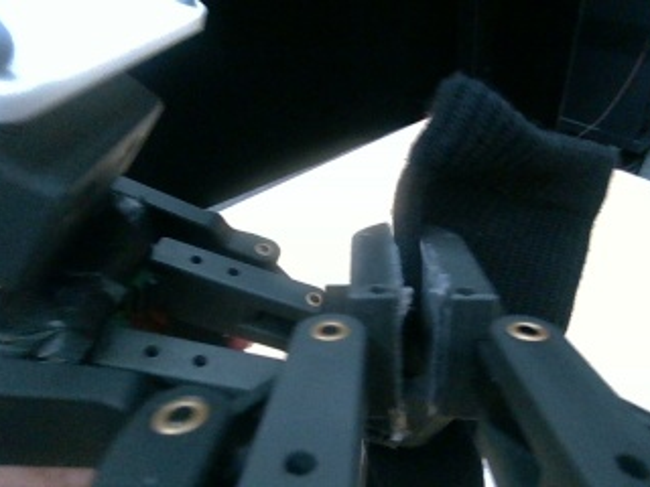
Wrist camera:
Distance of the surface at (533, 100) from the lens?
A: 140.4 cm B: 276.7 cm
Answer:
A
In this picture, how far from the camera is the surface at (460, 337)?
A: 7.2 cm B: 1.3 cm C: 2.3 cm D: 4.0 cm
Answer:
A
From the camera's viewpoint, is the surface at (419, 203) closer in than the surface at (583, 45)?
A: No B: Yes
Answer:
B
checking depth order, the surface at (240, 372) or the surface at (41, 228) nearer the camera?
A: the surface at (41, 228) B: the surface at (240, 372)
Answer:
A
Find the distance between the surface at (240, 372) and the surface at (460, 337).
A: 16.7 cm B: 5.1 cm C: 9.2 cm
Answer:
B
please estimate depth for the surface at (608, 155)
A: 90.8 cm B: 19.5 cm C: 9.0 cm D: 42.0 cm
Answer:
C
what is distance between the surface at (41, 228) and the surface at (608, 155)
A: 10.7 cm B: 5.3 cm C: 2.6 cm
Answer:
A
